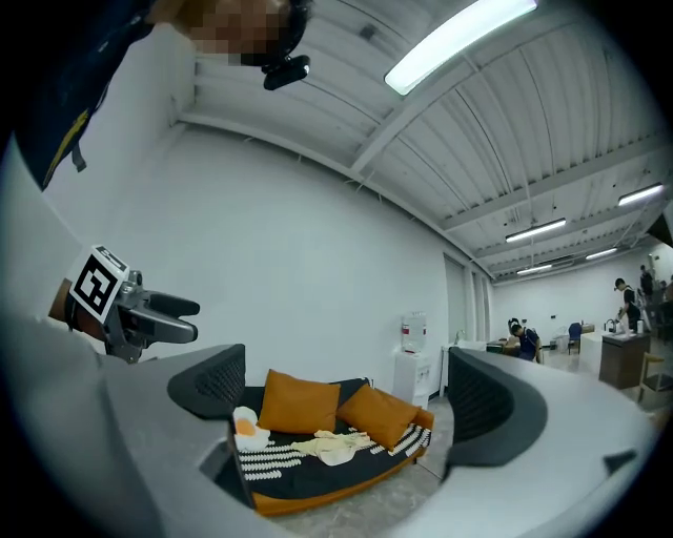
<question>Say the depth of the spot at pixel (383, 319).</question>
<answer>~1.553 m.</answer>
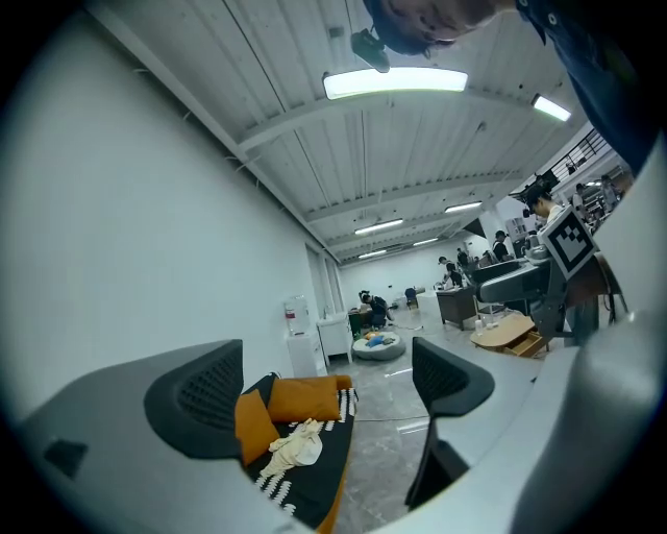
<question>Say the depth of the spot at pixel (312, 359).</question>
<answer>~1.607 m.</answer>
